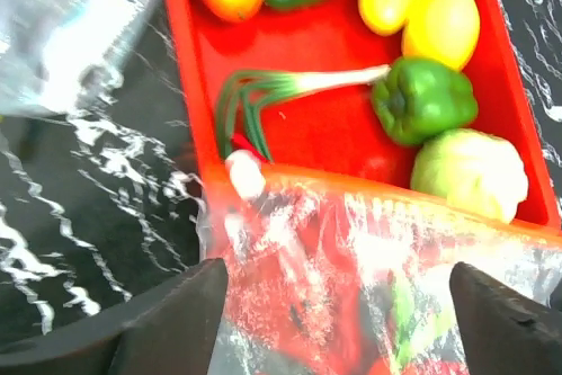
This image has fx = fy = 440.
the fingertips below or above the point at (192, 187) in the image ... below
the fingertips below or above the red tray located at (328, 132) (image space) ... below
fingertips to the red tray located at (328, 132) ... 290 mm
